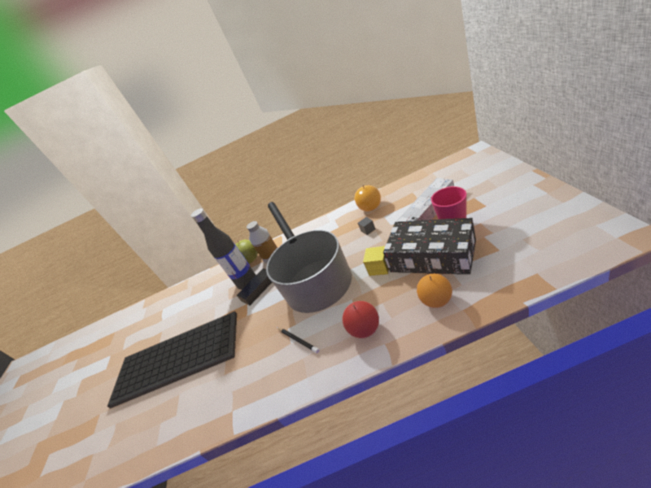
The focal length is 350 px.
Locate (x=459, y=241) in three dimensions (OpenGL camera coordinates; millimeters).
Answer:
(253, 4, -668)

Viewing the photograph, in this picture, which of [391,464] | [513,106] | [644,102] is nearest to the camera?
[391,464]

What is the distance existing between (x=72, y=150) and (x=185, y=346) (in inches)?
66.06

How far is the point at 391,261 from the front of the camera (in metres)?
0.736

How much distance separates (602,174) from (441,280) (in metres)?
0.373

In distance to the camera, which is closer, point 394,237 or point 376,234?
point 394,237

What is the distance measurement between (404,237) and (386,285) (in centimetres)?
10.7

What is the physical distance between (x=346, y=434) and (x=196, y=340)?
81.8 centimetres

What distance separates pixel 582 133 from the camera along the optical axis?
66.7cm

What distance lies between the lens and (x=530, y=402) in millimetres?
346

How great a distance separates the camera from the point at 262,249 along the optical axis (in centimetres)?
93.1

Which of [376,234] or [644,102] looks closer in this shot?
[644,102]

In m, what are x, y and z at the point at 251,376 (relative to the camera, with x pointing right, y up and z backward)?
(-0.143, -0.259, -0.689)

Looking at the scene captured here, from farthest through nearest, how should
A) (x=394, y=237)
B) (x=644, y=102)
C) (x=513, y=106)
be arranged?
(x=513, y=106) → (x=394, y=237) → (x=644, y=102)

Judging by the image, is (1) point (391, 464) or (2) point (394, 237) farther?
(2) point (394, 237)

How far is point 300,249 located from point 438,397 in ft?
2.837

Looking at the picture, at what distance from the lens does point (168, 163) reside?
2289 millimetres

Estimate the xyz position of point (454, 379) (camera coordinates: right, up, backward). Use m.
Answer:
(0.489, -0.513, -1.339)

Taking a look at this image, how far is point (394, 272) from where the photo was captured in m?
0.756

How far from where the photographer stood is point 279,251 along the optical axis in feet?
2.711

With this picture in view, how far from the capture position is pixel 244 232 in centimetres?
285.1

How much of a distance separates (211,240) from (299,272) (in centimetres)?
22.2

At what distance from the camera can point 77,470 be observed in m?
0.675
